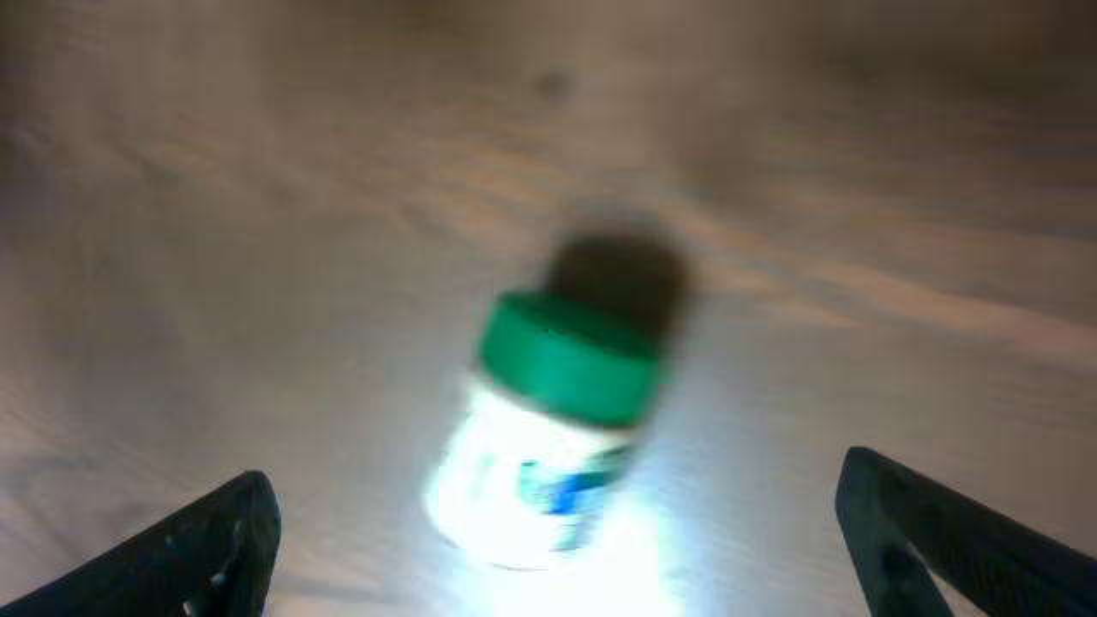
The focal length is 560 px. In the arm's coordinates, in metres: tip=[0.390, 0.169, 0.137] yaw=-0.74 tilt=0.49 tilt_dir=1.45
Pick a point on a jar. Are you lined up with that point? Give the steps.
Jar: pixel (566, 371)
Spot straight below the gripper: (631, 399)
Error right in the picture ≈ -0.019 m
Error up in the picture ≈ 0.011 m
Picture right, in the arm's axes = (cos(yaw), sin(yaw)) = (cos(-0.74), sin(-0.74)) = (0.738, -0.674)
Picture up, in the arm's axes = (-sin(yaw), cos(yaw)) = (0.674, 0.738)
Move = error right * picture right + error up * picture up = -0.019 * (0.738, -0.674) + 0.011 * (0.674, 0.738) = (-0.007, 0.021) m
New position = tip + move = (0.390, 0.169) + (-0.007, 0.021) = (0.383, 0.190) m
Length of the move = sqrt((-0.007)^2 + 0.021^2) = 0.022 m
Lined up (within 0.02 m)? 0.022 >= 0.02, so no
